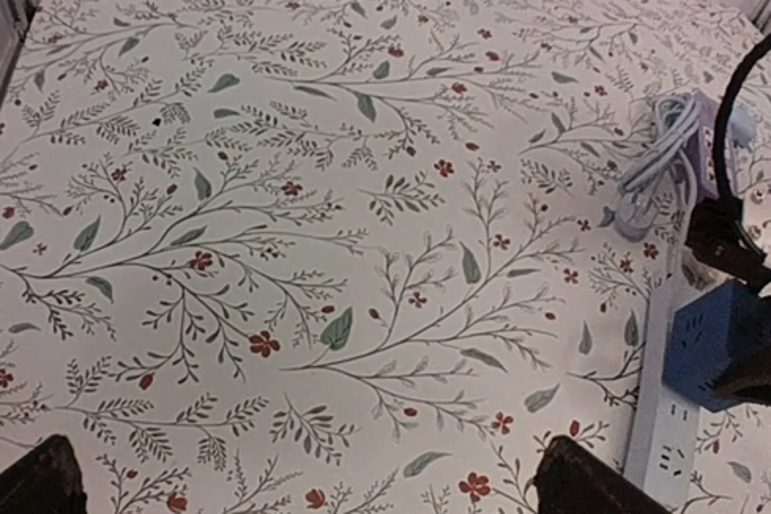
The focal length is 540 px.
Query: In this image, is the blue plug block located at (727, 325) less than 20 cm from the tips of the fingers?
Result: no
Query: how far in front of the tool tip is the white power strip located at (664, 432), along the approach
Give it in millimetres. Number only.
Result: 127
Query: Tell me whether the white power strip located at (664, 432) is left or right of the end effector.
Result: right
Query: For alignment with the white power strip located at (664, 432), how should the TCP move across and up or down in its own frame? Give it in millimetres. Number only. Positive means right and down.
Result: (235, 170)
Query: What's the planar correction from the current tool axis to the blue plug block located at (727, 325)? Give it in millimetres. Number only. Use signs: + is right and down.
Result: (248, 84)
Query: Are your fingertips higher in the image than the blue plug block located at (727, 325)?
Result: no
